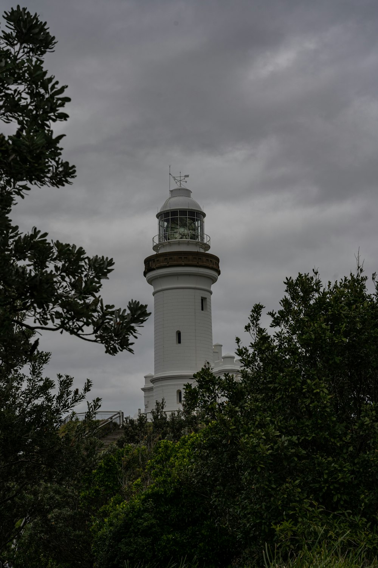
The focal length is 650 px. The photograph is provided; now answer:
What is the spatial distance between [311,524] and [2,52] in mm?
6999

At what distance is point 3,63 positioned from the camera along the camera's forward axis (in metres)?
5.60

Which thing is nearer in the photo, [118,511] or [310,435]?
[310,435]

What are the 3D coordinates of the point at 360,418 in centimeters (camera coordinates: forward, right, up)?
(1049, 277, -217)

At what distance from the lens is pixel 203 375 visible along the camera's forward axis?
40.6ft

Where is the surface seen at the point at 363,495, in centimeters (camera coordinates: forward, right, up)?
(934, 251, -304)

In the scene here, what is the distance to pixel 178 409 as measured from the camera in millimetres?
35750

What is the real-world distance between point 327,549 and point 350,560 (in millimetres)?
742

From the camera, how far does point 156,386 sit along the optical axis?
41469mm

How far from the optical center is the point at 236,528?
1114cm

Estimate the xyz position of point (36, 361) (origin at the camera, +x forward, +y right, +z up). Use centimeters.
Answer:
(1150, -270, -136)

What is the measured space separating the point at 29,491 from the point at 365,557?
748 cm

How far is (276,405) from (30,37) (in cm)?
685

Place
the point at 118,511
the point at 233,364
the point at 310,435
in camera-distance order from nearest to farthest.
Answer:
the point at 310,435
the point at 118,511
the point at 233,364

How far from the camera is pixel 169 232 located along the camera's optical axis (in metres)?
43.8

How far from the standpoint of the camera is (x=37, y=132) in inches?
207

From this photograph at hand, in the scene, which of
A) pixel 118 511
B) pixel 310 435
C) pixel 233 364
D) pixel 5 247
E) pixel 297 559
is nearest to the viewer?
pixel 5 247

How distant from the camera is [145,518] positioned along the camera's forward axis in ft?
45.1

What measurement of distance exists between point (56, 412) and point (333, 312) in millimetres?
4964

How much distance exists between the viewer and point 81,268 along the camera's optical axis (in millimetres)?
6012

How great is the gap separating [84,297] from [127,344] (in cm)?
58

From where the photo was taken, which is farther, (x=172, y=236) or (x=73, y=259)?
(x=172, y=236)

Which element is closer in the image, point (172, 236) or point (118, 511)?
point (118, 511)
